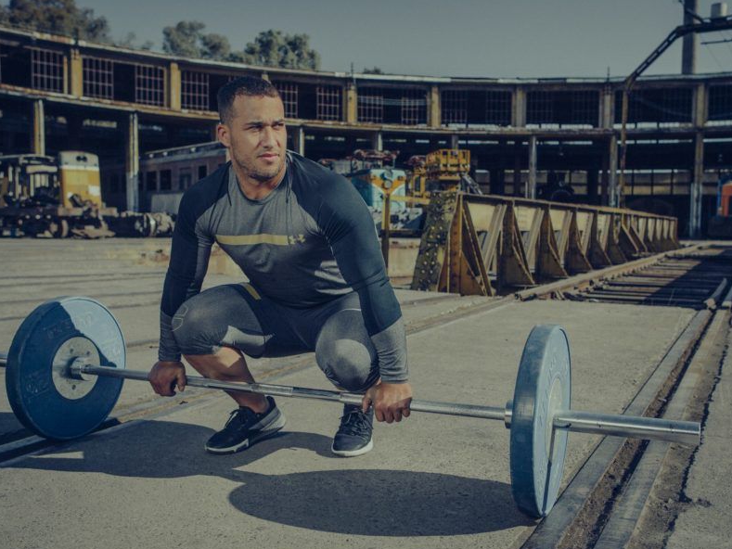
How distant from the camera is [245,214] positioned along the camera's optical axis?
8.34ft

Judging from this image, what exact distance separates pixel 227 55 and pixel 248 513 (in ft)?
252

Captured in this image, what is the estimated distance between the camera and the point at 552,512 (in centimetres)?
204

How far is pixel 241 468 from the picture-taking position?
244 centimetres

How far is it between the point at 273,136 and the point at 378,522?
4.62ft

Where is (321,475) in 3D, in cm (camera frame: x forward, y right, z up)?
(237, -16, -73)

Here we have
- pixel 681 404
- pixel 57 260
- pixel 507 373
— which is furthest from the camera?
pixel 57 260

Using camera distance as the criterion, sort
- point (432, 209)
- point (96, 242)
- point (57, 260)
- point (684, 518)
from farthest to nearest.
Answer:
point (96, 242) > point (57, 260) > point (432, 209) > point (684, 518)

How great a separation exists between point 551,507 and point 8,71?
108 feet

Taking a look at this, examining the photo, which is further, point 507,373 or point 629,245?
point 629,245

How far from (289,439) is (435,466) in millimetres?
680

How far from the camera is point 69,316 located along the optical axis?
2.75 meters

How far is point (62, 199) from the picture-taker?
2392 centimetres

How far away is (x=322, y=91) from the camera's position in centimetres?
3488

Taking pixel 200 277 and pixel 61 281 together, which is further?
pixel 61 281

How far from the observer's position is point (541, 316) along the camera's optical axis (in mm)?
6362

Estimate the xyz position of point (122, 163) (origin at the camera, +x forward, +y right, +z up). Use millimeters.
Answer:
(34967, -12939, 5910)

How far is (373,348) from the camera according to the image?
2486 mm

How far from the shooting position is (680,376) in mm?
3919

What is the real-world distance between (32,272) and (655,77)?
34.9 meters

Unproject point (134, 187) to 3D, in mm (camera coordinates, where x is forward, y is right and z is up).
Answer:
(29606, -10413, 3916)

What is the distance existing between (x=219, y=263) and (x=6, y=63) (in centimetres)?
2369

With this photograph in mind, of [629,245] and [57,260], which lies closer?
[57,260]
